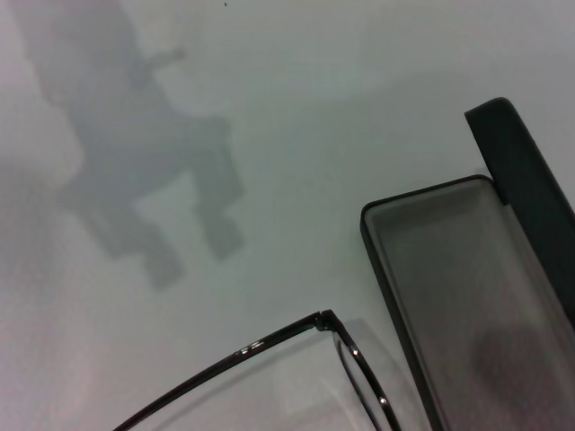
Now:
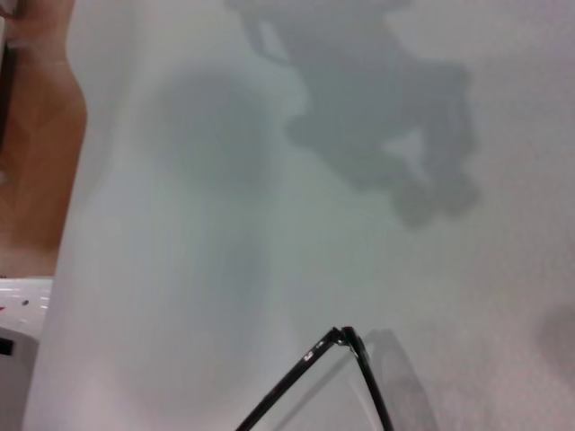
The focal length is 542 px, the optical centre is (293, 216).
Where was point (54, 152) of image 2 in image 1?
out of view
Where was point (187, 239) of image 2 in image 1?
out of view
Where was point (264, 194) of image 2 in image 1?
[47, 269]
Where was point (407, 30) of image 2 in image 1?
[171, 96]
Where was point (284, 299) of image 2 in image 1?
[75, 368]
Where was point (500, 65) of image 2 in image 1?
[255, 114]
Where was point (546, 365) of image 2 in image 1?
[328, 371]
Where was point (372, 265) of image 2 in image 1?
[160, 315]
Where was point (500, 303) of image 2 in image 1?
[280, 324]
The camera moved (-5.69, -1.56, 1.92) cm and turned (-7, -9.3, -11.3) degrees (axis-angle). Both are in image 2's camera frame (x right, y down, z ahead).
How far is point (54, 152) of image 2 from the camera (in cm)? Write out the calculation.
Match in image 1: out of view, so can't triangulate
Depth ≈ 149.1 cm
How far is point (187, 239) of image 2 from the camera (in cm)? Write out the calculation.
Match in image 1: out of view, so can't triangulate
Depth ≈ 24.5 cm
